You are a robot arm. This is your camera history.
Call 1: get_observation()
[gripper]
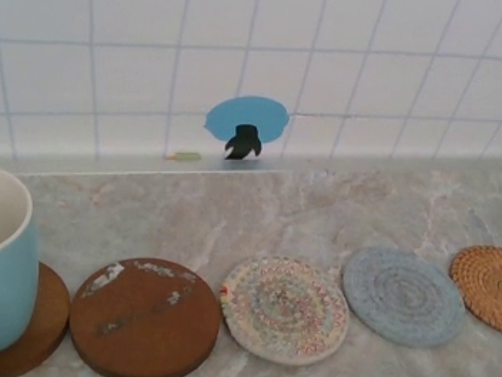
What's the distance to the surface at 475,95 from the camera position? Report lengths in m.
around 0.651 m
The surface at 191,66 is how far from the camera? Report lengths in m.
around 0.548 m
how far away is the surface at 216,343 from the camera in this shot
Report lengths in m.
around 0.409 m
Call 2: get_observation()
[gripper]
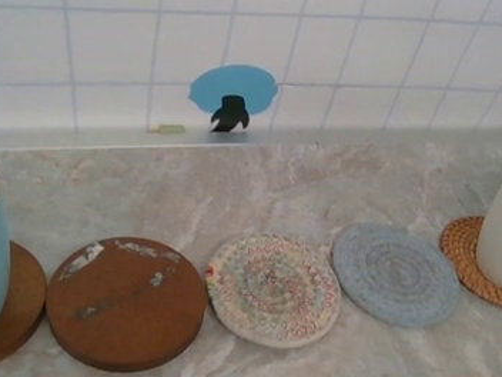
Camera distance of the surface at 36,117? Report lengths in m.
around 0.541 m
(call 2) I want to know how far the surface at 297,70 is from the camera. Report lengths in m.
around 0.579 m
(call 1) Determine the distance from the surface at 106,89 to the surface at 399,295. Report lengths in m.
around 0.330 m
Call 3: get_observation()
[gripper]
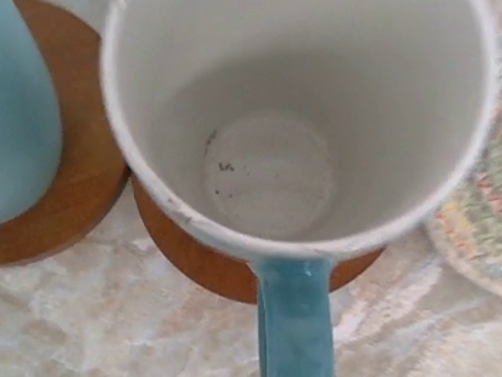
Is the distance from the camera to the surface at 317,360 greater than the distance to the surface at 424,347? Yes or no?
no
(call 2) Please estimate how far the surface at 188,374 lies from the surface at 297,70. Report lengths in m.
around 0.336 m
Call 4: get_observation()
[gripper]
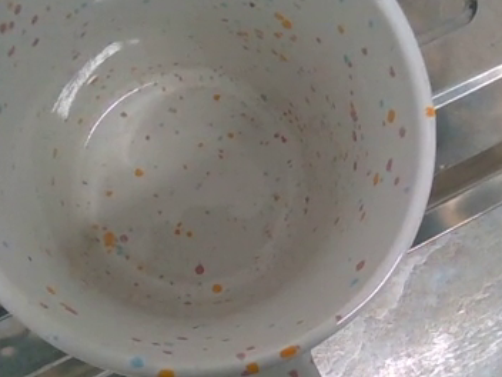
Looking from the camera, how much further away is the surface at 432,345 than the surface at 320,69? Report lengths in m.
around 0.057 m
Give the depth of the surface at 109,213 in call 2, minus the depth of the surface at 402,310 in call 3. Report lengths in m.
0.240 m
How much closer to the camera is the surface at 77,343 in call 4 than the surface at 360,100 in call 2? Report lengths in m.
0.532 m
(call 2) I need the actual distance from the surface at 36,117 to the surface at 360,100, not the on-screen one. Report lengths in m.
around 0.335 m
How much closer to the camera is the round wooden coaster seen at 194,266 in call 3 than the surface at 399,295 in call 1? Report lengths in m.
0.259 m
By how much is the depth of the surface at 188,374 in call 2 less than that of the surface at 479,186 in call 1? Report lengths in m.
0.271 m
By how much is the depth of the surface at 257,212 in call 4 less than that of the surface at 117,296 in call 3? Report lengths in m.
0.032 m
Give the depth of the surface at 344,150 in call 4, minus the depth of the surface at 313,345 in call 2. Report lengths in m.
-0.251 m
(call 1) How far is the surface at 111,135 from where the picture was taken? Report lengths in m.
around 0.575 m
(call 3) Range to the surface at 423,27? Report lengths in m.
around 0.133 m
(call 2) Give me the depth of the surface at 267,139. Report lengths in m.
around 0.604 m
